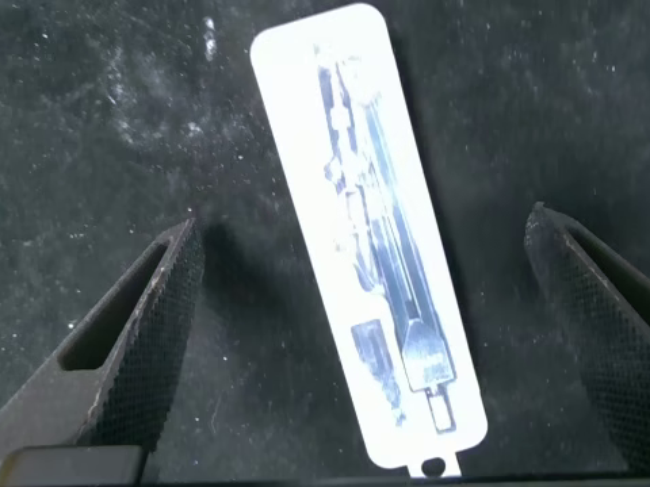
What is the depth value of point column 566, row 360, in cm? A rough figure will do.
Roughly 14 centimeters.
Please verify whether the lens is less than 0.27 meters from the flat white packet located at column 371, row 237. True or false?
True.
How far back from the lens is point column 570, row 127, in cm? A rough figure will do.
Roughly 13 centimeters.
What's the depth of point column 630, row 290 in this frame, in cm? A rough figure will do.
That's 9 centimeters.
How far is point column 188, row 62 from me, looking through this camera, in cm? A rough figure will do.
12 centimeters from the camera.
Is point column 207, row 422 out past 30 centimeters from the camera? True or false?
False.
